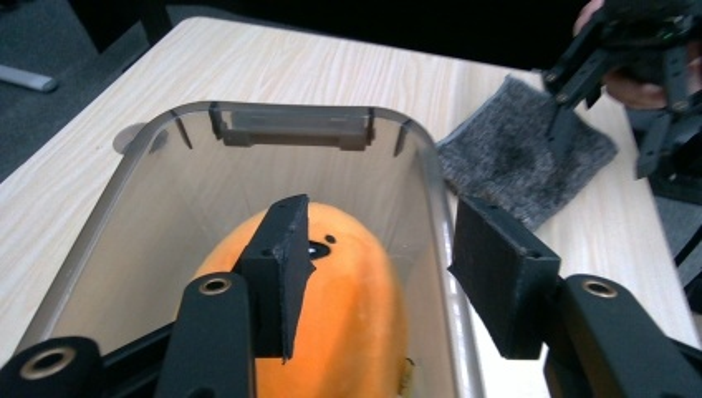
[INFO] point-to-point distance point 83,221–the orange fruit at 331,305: 0.268 meters.
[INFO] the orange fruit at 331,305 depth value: 0.166 meters.
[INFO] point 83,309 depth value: 0.149 meters.
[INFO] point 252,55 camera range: 0.470 meters.
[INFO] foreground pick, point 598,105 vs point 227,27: Point 598,105.
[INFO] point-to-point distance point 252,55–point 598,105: 0.437 meters.
